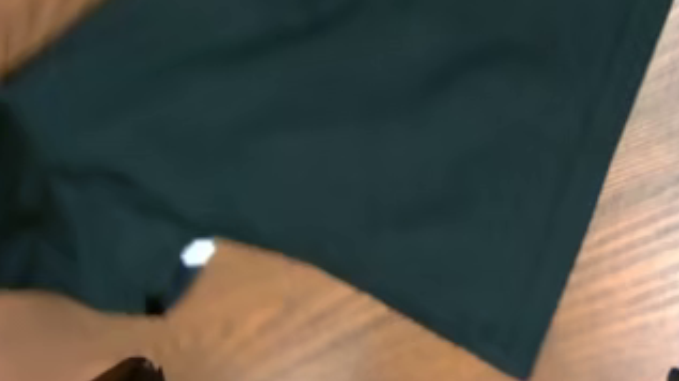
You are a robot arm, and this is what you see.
Q: Depth reading at the spot at pixel [50, 180]?
A: About 58 cm
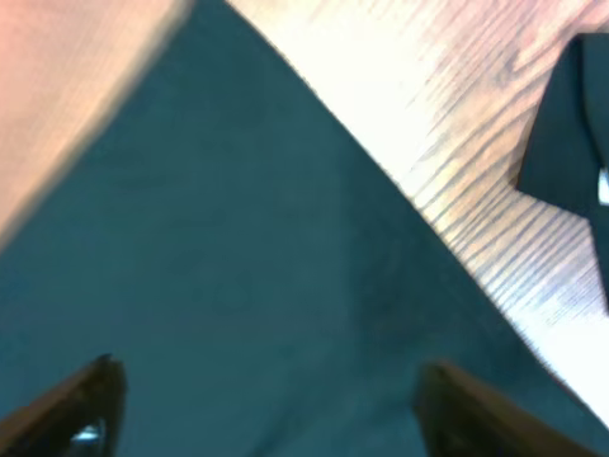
Q: Depth reading at the spot at pixel [221, 229]?
A: About 30 cm
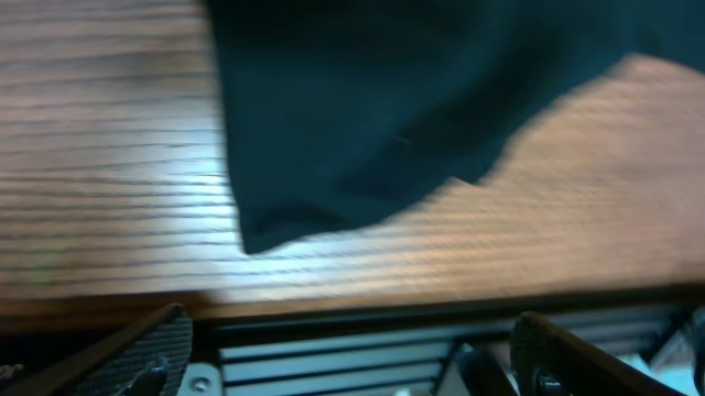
Q: Depth reading at the spot at pixel [217, 233]?
A: About 16 cm
